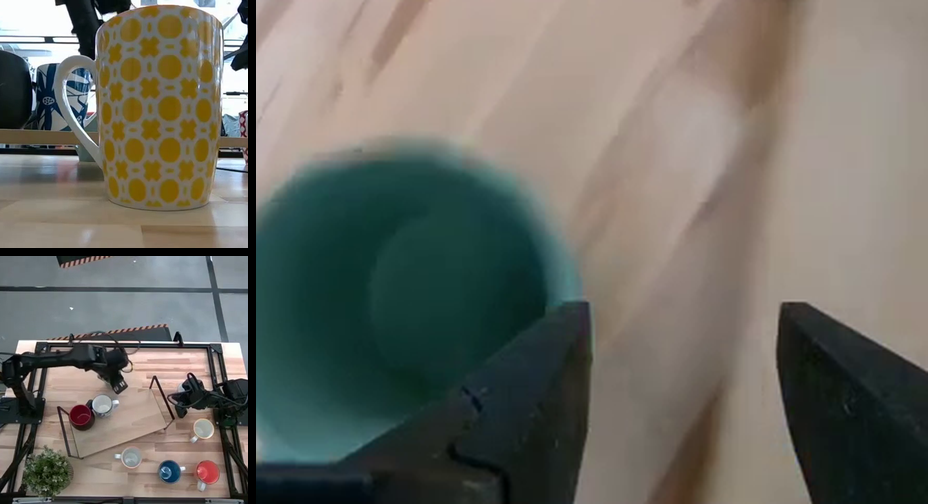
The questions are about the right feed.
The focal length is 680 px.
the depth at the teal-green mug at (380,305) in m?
0.258m.
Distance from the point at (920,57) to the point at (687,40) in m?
0.090m.
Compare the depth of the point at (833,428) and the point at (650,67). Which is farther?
The point at (650,67).
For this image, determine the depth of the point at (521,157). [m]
0.268m.
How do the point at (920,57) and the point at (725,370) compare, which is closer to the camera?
The point at (920,57).
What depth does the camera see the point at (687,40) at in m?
0.270m.
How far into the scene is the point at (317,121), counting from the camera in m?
0.266m.
